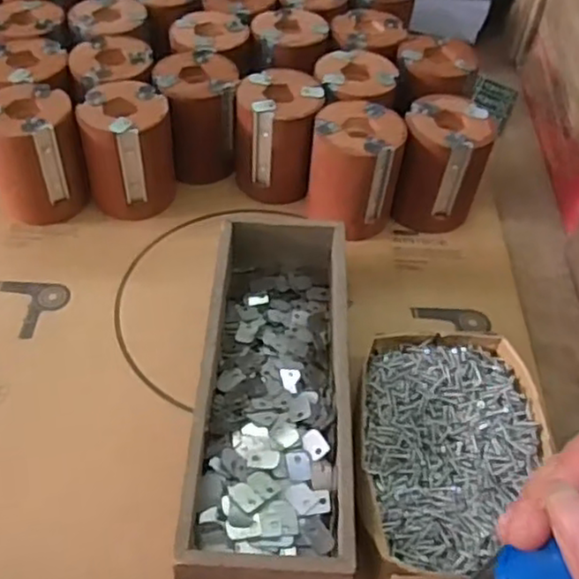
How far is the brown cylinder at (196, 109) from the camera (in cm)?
66.2
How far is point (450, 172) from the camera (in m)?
0.588
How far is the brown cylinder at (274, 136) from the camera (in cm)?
64.0
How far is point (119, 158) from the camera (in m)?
0.587
